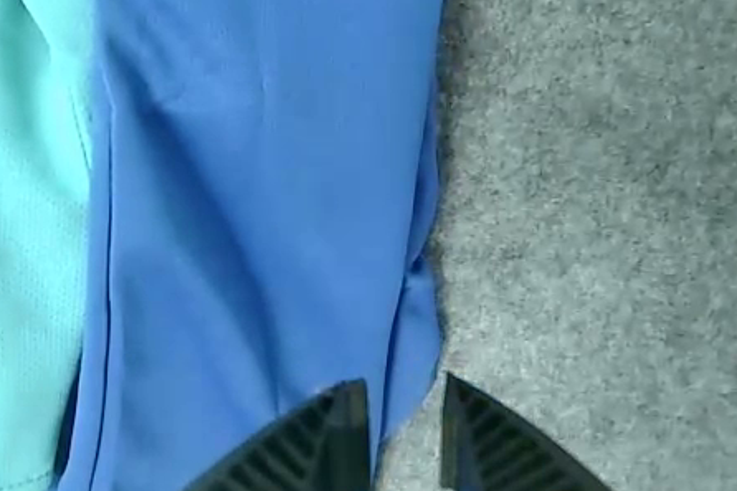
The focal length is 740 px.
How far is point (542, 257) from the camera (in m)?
0.24
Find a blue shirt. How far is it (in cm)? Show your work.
Pixel: (265, 184)
Edges: (92, 233), (424, 244)
Span in the image = sqrt((424 - 92)**2 + (244 - 233)**2) = 332 px
True span ~ 8.9 cm
Depth = focal length * true span / span in the image = 740 * 8.9 / 332 = 19.8 cm
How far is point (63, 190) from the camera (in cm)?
17.1
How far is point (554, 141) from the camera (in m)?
0.23
